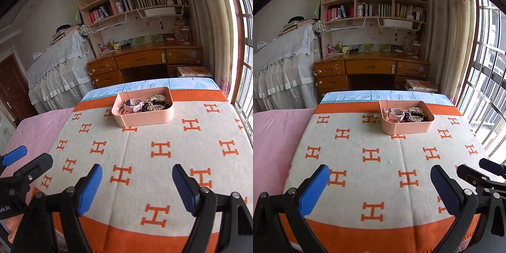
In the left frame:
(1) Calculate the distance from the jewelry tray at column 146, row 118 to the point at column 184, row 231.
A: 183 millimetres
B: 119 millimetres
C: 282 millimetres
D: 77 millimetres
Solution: C
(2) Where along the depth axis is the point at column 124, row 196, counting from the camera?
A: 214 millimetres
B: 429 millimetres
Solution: A
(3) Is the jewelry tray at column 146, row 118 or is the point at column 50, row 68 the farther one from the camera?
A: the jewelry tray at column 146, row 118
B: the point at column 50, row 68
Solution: B
